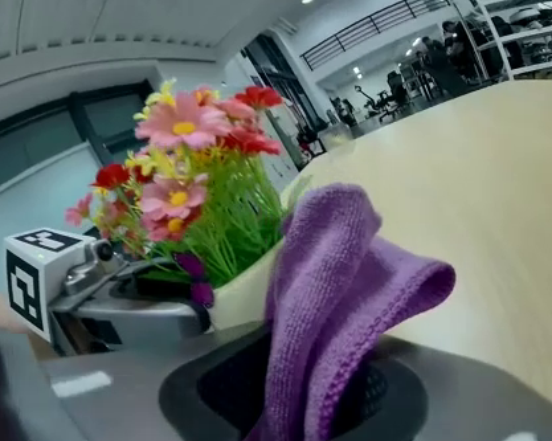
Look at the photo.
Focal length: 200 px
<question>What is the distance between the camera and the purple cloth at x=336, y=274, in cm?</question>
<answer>approximately 7.3 cm</answer>
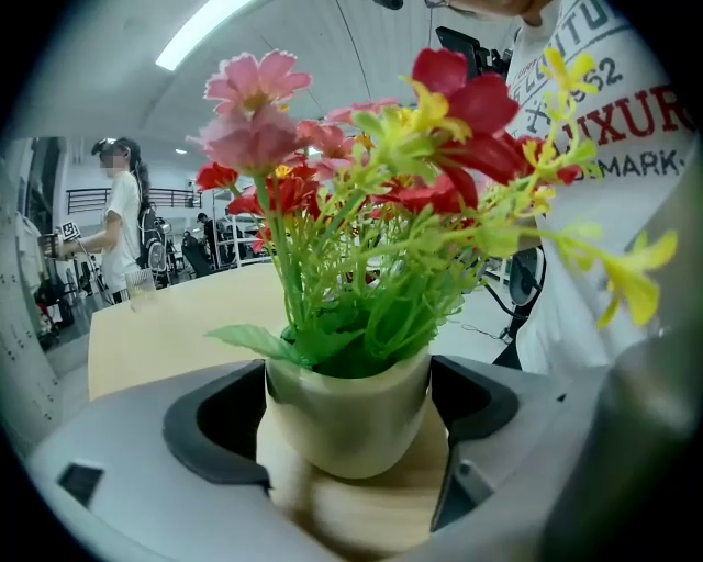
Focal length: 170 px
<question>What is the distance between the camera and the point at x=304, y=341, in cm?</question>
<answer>approximately 10.0 cm</answer>
